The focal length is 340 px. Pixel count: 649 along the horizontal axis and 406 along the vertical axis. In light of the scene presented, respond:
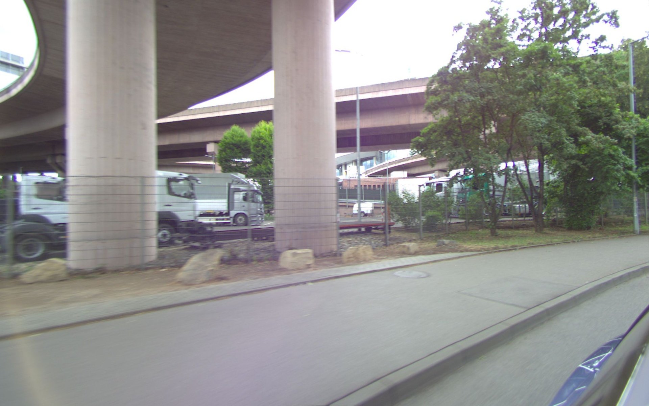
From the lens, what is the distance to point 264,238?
12490 mm

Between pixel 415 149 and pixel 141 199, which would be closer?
pixel 141 199

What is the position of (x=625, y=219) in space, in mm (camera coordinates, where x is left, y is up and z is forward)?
(-16963, -1068, 18652)

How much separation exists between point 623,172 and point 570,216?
4.34 meters

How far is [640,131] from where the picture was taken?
485 inches

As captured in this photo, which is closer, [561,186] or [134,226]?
[134,226]

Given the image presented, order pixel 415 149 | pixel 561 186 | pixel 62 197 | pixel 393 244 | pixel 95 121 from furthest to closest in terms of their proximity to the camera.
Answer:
pixel 561 186 → pixel 415 149 → pixel 393 244 → pixel 95 121 → pixel 62 197

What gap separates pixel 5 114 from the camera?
42.8 metres

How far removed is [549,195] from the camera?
17371 mm

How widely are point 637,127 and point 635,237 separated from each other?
4.00 m

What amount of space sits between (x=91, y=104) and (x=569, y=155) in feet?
57.9

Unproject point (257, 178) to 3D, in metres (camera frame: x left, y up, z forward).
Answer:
(1.64, 0.51, 8.72)

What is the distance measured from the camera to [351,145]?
2317 inches

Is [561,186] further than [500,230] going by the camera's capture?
Yes

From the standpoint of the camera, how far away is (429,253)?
889 centimetres

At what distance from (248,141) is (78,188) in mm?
33412

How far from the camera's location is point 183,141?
5523cm

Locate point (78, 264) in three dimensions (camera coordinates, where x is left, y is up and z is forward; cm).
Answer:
(573, -149, 795)

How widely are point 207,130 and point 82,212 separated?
4849 centimetres

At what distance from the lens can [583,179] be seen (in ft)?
54.0

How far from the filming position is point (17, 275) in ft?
23.4

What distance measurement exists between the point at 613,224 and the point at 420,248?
1537cm

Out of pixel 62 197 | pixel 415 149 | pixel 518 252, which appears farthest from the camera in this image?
pixel 415 149
